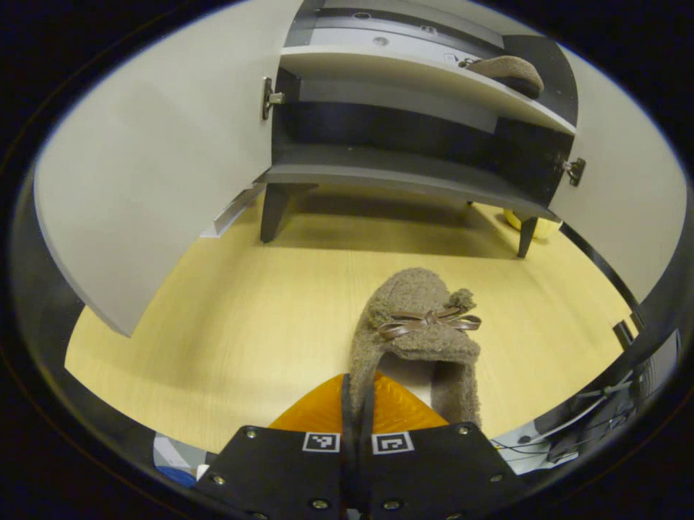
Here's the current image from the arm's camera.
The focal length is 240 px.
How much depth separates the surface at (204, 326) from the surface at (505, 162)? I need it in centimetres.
Just about 19.2 centimetres.
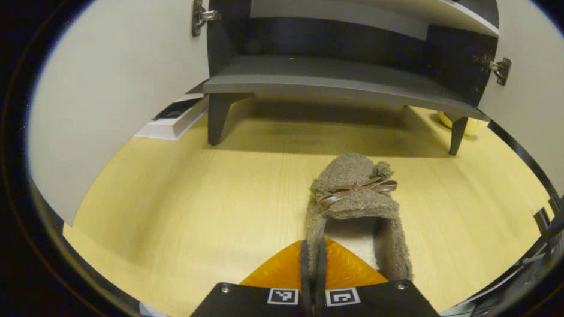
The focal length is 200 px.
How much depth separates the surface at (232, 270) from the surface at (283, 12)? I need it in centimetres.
Just about 17.2 centimetres.
